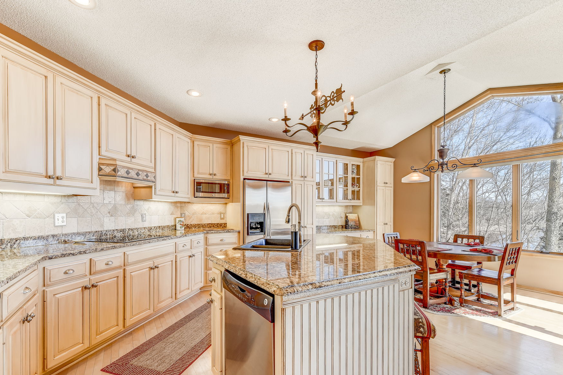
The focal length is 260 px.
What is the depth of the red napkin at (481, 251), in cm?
326.5
